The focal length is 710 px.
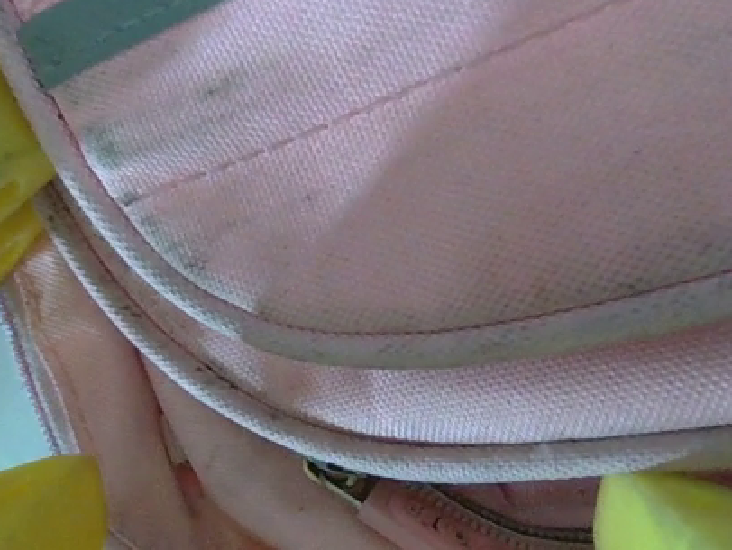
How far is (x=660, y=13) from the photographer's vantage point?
0.242 ft

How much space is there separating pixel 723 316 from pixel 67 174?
83 mm

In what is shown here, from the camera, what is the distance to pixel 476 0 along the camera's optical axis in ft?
0.25

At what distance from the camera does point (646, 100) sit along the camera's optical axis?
7.6cm

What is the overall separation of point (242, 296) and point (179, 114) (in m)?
0.03

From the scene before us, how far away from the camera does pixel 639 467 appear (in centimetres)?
8.3

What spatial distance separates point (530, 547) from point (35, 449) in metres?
0.15

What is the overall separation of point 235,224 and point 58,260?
0.04 metres

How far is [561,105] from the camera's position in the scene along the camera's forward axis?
0.257 feet

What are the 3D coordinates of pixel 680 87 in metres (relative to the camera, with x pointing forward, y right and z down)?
(0.075, 0.034, -0.020)

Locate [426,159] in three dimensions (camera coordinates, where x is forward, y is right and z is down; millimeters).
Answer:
(83, 7, -14)

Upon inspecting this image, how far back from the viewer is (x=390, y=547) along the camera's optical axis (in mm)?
109

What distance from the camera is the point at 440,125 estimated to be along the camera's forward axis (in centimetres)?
8.2

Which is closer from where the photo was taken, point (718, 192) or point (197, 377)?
point (718, 192)

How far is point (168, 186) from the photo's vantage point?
92 millimetres

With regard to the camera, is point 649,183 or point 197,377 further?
point 197,377

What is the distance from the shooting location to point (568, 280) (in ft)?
0.27

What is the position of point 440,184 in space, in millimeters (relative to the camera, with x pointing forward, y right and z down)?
(83, 9, -11)

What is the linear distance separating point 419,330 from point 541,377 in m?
0.01

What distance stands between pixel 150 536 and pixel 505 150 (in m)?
0.08
